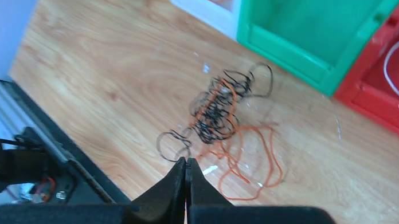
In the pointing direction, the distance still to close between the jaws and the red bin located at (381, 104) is 6.8 cm.
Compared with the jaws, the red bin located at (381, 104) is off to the right.
